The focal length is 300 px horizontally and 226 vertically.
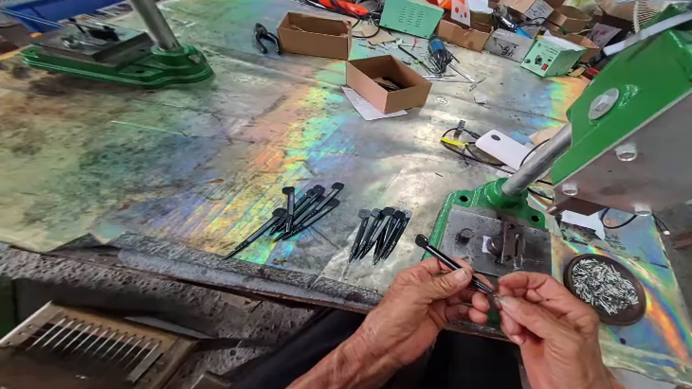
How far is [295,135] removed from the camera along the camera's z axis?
0.553m

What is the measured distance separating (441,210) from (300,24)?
66.8 cm

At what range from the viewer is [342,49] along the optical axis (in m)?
0.681

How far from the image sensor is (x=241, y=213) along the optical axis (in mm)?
462

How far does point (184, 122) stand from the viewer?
574 mm

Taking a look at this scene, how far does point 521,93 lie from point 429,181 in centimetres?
47.7

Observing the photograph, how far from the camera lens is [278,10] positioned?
0.825 meters

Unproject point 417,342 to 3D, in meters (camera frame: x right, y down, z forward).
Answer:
(0.057, 0.151, 0.242)

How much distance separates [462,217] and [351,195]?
0.584 ft

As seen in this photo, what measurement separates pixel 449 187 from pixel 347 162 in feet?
0.596

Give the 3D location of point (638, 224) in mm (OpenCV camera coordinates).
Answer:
(527, 81, 441)

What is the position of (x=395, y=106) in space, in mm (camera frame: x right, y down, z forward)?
(96, -233, 569)

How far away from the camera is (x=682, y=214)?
1.043m

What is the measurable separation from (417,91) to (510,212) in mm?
369

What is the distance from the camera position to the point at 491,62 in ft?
2.431

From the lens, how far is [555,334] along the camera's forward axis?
192mm

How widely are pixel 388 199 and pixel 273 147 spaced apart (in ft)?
0.735

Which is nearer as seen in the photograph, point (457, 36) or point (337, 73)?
point (337, 73)

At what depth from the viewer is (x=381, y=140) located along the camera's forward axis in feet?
1.804
